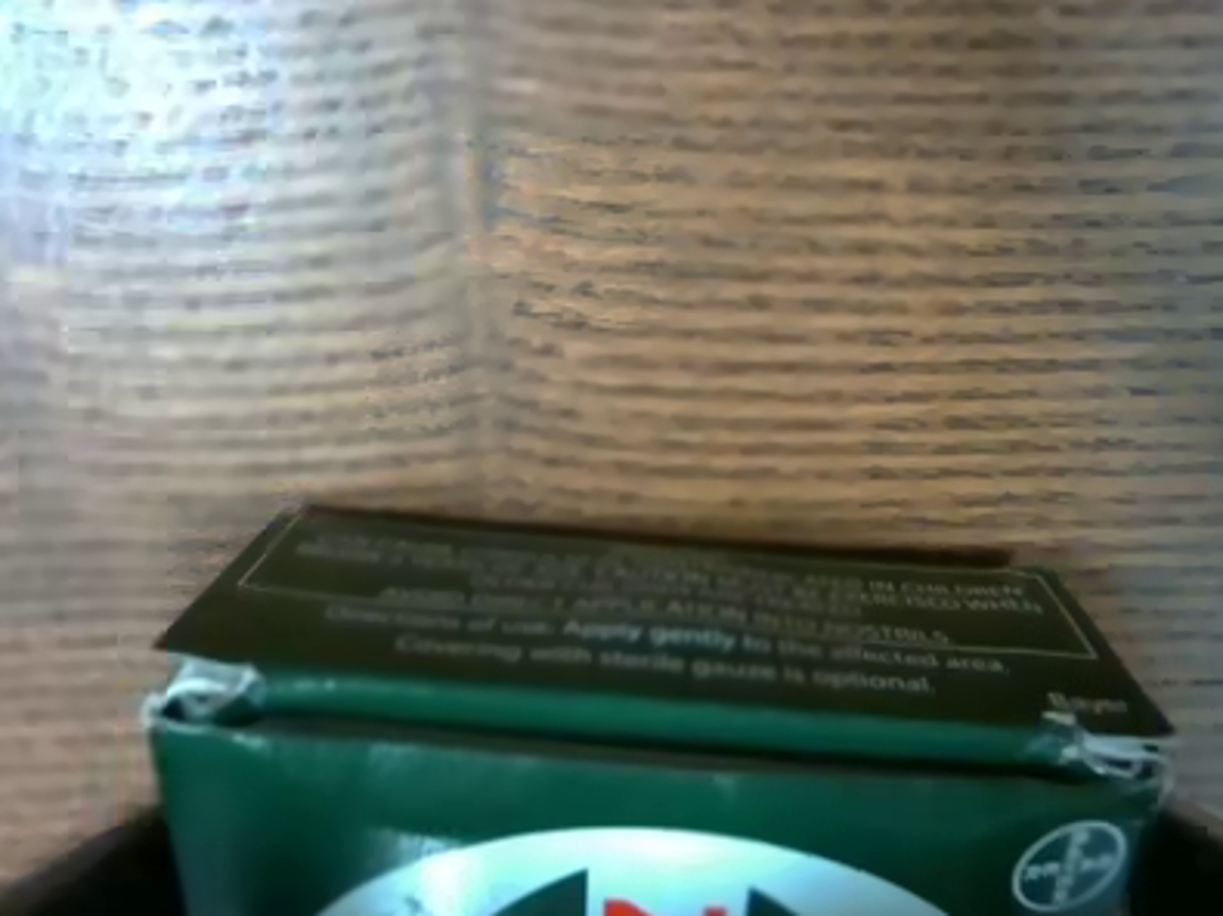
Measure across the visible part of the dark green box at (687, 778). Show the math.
Actual size ~ 6.0 cm
Edge pixels: (156, 778), (1168, 778)
Size in pixels = 1168 - 156 = 1012 px
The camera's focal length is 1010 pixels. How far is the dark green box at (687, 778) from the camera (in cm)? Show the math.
Depth = focal length * actual size / size in pixels = 1010 * 6.0 / 1012 = 6.0 cm
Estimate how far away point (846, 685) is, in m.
0.062
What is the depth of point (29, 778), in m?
0.096
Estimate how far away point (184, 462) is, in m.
0.082
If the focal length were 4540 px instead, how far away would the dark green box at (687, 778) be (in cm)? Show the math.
Depth = focal length * actual size / size in pixels = 4540 * 6.0 / 1012 = 26.9 cm
